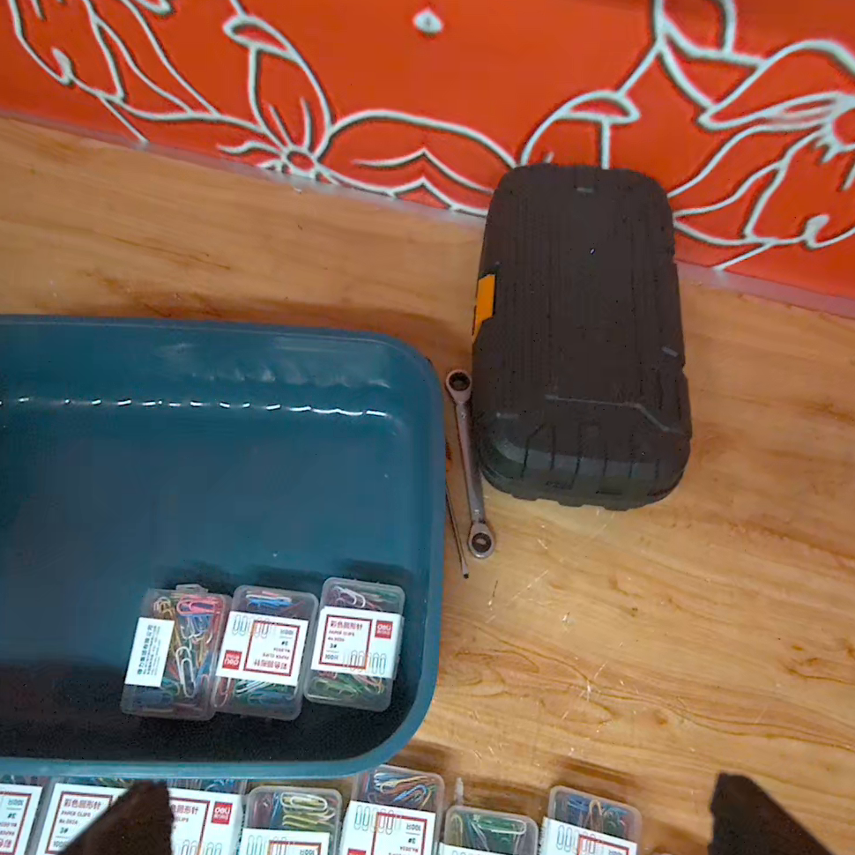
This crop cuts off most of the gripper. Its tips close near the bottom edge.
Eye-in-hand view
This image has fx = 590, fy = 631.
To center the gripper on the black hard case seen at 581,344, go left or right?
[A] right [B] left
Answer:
[A] right
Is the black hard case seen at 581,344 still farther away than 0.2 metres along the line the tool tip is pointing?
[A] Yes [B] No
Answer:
[A] Yes
